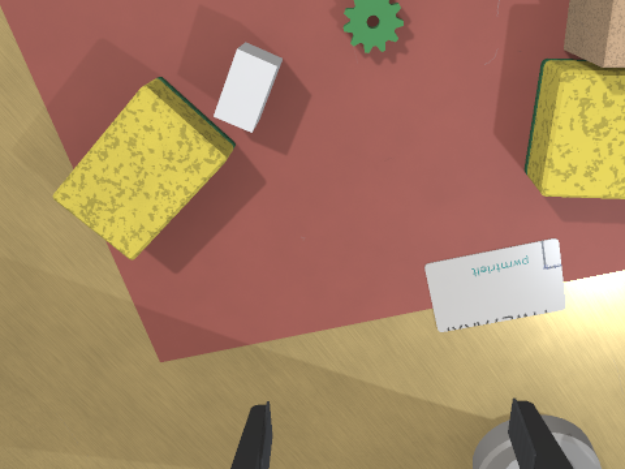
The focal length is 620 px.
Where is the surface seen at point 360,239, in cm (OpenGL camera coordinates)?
(3.1, -0.3, -39.8)

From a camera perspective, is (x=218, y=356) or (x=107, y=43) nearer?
(x=107, y=43)

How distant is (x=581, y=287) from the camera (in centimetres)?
40.3

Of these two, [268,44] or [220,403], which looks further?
[220,403]

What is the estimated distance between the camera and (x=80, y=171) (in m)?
0.36

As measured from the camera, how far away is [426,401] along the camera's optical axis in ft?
1.48

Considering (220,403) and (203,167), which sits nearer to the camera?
(203,167)

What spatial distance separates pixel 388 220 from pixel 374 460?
0.20 meters

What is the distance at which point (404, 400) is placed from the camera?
0.45m

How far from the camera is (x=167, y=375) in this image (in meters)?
0.46

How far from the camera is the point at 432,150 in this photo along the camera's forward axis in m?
0.37

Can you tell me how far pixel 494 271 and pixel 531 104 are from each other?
109 millimetres

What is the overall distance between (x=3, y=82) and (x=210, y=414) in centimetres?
26.8

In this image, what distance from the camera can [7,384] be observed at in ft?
1.54

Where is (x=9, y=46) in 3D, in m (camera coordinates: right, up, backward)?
(-0.176, 0.110, -0.364)

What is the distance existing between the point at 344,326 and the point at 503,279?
111mm

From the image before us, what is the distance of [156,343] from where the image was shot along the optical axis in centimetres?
44.3
